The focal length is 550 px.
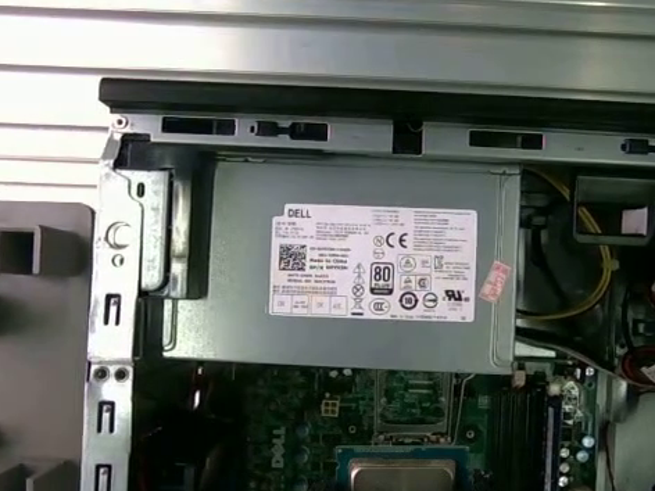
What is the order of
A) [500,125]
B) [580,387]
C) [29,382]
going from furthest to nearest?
[29,382]
[580,387]
[500,125]

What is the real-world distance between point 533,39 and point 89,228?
323 mm

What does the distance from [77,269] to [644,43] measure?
41.0 cm

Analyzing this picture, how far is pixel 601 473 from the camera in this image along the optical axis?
32.6 cm

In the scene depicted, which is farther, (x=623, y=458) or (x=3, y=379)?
(x=3, y=379)

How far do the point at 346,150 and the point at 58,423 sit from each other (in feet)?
0.949

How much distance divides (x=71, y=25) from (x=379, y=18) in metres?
0.209

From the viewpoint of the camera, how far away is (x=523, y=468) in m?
0.321

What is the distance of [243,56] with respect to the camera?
1.264ft

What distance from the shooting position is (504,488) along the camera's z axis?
1.061 ft

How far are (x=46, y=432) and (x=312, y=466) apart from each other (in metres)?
0.178

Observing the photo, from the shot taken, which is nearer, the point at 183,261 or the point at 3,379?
the point at 183,261

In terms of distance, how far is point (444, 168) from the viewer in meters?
0.207

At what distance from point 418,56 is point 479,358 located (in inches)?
9.62

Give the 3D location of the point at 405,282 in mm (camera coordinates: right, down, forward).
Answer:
(30, 14, 205)

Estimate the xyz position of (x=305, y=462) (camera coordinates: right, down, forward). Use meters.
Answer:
(-0.013, 0.137, 0.338)

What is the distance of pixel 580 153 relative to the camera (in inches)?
7.68

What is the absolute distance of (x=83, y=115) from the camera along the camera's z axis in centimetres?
39.0

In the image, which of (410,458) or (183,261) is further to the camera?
(183,261)

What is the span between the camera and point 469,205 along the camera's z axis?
0.674 ft

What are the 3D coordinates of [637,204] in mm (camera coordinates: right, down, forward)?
(120, -16, 204)

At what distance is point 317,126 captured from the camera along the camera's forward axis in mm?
203

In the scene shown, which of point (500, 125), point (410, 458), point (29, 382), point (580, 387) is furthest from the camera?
point (29, 382)
